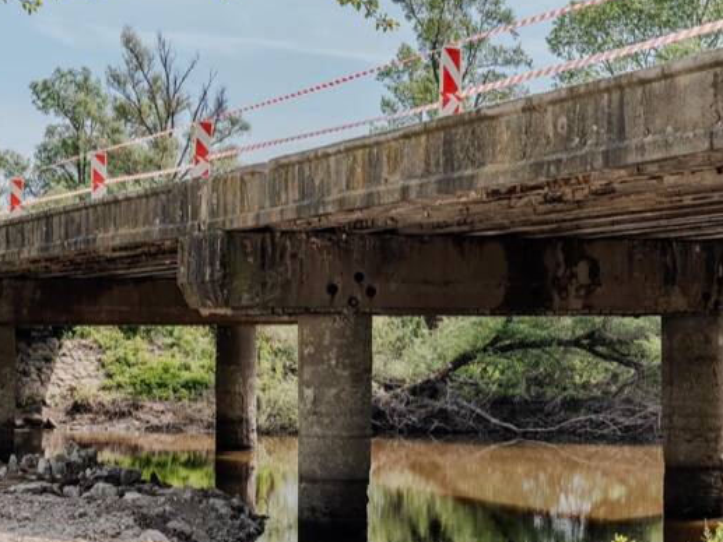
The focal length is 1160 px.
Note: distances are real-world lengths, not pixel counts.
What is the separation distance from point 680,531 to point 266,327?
20.0 meters

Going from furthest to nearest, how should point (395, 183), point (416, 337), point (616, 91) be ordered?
point (416, 337)
point (395, 183)
point (616, 91)

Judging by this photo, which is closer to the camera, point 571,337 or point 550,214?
point 550,214

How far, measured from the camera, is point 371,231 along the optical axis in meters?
13.3

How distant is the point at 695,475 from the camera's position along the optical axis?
1594cm

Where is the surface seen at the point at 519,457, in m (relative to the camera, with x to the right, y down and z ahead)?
(3.29, 3.88, 23.94)

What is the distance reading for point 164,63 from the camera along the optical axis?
1872 inches

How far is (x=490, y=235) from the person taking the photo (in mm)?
13684

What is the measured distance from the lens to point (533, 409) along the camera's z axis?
2772cm

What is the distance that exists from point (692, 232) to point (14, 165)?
154 ft

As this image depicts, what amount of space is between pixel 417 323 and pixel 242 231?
18041mm

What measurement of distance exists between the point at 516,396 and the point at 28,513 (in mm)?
15952

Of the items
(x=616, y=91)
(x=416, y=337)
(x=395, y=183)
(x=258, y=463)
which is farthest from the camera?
(x=416, y=337)

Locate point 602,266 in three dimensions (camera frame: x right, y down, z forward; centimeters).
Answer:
(307, -6, 1468)

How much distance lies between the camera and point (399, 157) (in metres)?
10.2

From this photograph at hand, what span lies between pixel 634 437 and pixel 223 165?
18021 millimetres

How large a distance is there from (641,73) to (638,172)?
0.79 metres

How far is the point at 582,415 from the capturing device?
26955 mm

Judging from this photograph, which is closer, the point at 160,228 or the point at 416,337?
the point at 160,228

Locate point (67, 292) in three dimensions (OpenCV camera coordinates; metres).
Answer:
(-5.79, 0.43, 22.90)

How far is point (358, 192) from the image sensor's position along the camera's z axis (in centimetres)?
1068

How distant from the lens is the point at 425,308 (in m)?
13.5

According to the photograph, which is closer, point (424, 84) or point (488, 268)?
point (488, 268)
